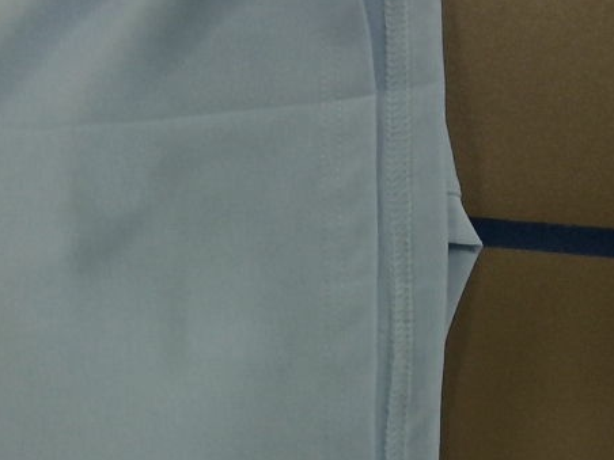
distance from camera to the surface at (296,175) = 0.224 m
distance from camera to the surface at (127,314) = 0.233 m
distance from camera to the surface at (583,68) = 0.213 m
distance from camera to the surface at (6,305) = 0.241 m
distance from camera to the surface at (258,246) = 0.225 m
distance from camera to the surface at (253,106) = 0.228 m
